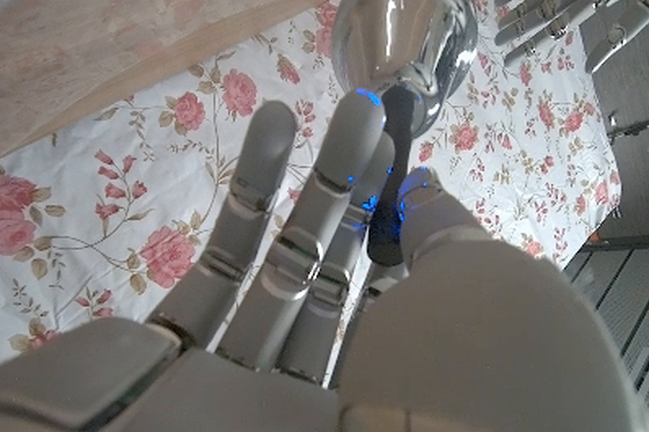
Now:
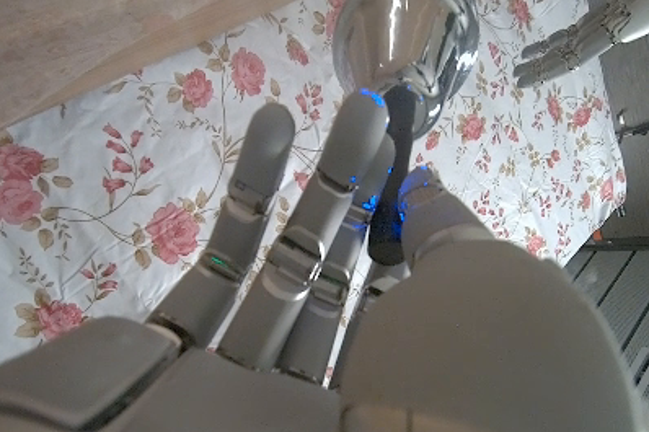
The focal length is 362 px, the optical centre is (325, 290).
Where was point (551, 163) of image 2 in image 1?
[545, 169]
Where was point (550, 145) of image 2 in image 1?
[543, 151]
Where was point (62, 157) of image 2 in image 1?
[54, 185]
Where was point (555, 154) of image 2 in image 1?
[548, 159]
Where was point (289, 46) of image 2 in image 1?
[280, 65]
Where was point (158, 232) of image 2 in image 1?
[153, 256]
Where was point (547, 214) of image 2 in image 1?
[543, 219]
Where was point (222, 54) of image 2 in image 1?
[213, 76]
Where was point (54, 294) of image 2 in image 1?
[49, 323]
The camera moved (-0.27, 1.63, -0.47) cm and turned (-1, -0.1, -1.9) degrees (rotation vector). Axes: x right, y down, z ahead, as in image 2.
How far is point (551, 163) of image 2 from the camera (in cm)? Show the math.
In image 1: (545, 169)
Lens distortion: small, but non-square pixels can throw off triangulation
Depth ≈ 101.2 cm
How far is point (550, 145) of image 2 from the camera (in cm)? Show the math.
In image 1: (543, 151)
Lens distortion: small, but non-square pixels can throw off triangulation
Depth ≈ 100.3 cm
